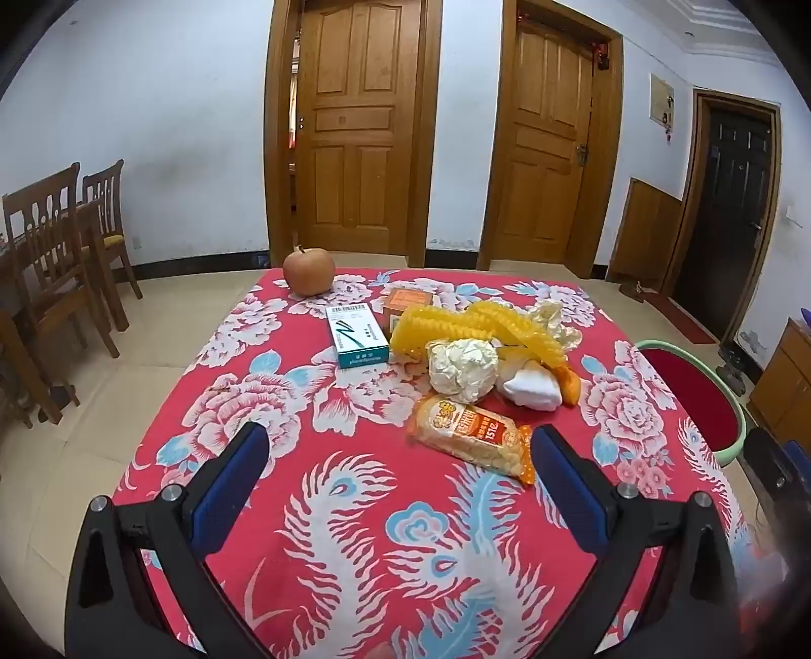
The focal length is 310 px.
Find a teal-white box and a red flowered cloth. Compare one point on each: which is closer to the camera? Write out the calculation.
Teal-white box: pixel (359, 339), depth ≈ 29.6 cm
Red flowered cloth: pixel (364, 539), depth ≈ 15.7 cm
Comparison: 15.7 < 29.6
Closer to the camera: red flowered cloth
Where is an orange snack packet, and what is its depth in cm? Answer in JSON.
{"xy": [471, 433], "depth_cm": 20.7}
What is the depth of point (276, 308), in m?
0.378
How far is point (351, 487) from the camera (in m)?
0.187
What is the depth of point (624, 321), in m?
1.595
